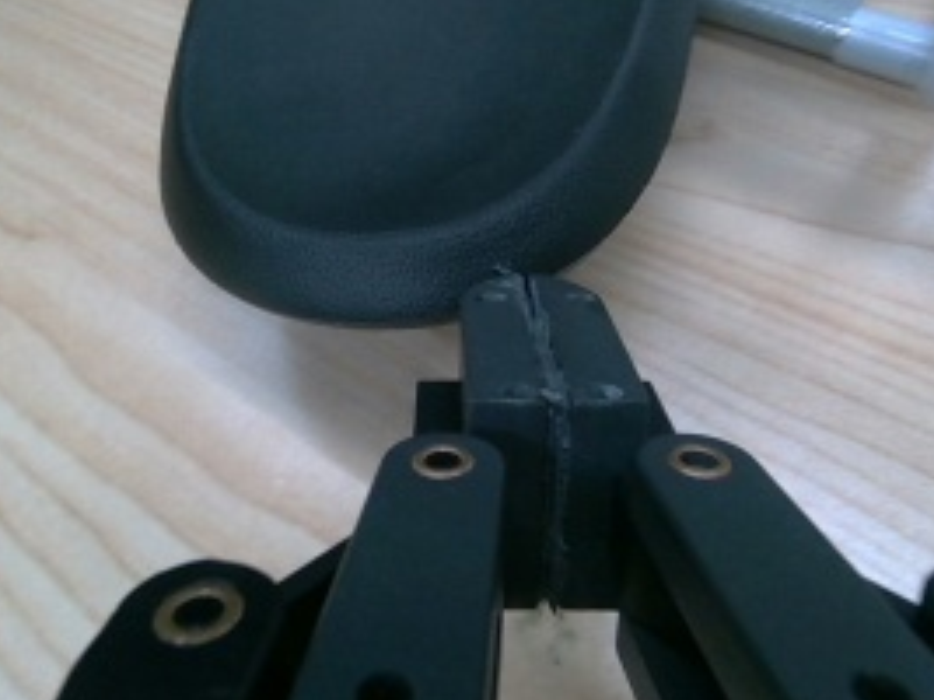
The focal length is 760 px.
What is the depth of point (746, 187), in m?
0.153
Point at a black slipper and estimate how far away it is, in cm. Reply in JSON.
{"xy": [435, 36], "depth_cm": 11.9}
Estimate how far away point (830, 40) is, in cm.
16.0
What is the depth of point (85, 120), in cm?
18.9
